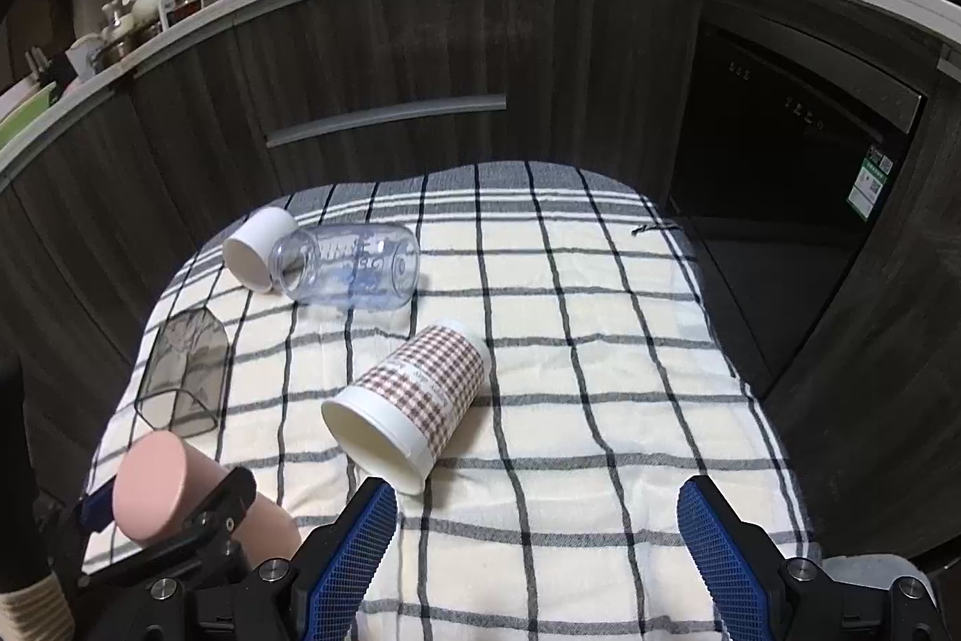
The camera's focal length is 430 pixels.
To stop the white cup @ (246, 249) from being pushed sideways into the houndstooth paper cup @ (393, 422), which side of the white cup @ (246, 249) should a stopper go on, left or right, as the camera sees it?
right
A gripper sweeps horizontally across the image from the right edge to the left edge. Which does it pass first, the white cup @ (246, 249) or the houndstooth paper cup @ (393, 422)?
the houndstooth paper cup
